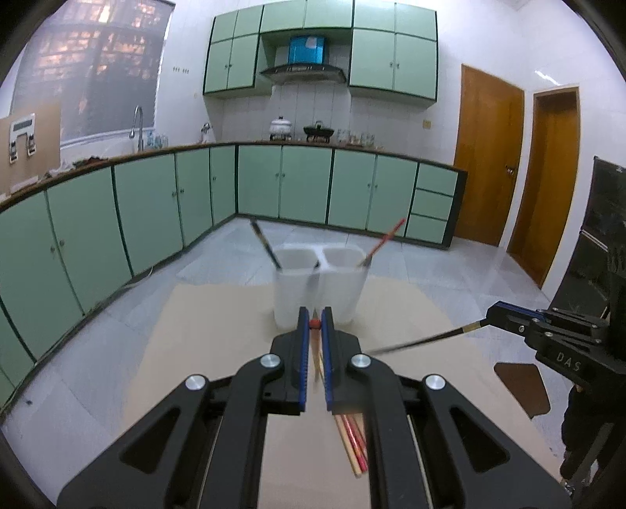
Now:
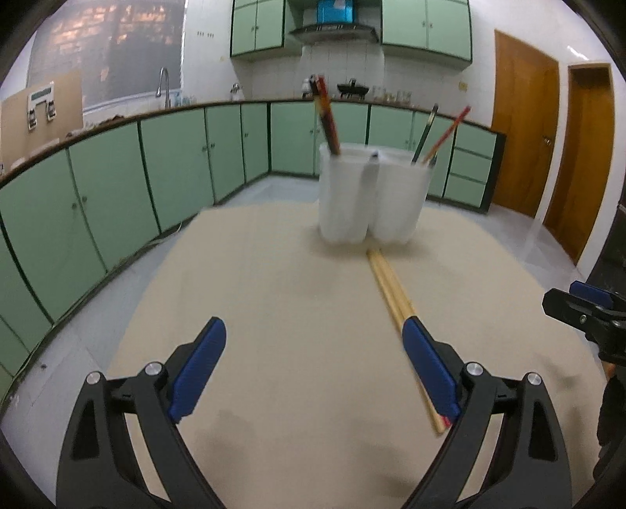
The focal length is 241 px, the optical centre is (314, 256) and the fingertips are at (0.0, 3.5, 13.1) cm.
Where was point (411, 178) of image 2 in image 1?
[349, 279]
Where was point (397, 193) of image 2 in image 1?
[335, 291]
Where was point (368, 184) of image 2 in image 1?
[309, 288]
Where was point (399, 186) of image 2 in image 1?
[339, 286]
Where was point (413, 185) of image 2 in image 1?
[351, 283]
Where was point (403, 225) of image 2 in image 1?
[345, 310]
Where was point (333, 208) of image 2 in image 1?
[282, 306]
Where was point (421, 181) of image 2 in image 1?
[358, 280]
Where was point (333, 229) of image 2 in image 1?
[283, 320]
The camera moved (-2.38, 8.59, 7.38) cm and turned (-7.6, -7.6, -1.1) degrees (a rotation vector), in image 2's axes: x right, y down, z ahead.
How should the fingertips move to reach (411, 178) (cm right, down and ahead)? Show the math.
In image 1: (349, 279)
Lens distortion: too large to triangulate
Depth by eye ≈ 27.0 cm
Right of the camera ≈ 12.1 cm
Down from the camera ≈ -9.7 cm
Offset = (right, down, depth) - fingertips = (12.1, -9.7, 27.0) - (0.0, 3.5, 13.1) = (12.1, -13.2, 13.9) cm
Between the fingers? no
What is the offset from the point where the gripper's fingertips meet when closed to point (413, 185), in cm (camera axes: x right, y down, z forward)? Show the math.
In image 1: (351, 283)
Lens distortion: too large to triangulate
Depth by eye ≈ 27.7 cm
Right of the camera ≈ 12.5 cm
Down from the camera ≈ -9.1 cm
Offset = (right, down, depth) - fingertips = (12.5, -9.1, 27.7) - (0.0, 3.5, 13.1) = (12.5, -12.6, 14.6) cm
Between the fingers? no
